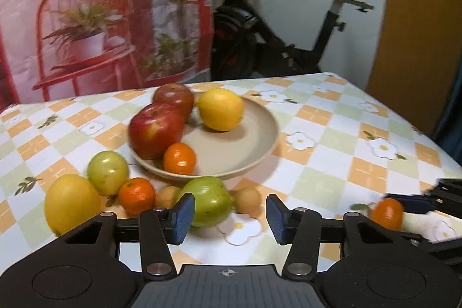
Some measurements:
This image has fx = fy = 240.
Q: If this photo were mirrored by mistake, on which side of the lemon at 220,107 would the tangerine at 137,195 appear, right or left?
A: right
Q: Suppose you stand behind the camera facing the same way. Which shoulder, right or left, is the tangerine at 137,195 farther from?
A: right
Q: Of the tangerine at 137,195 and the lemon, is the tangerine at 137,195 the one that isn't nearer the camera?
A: no
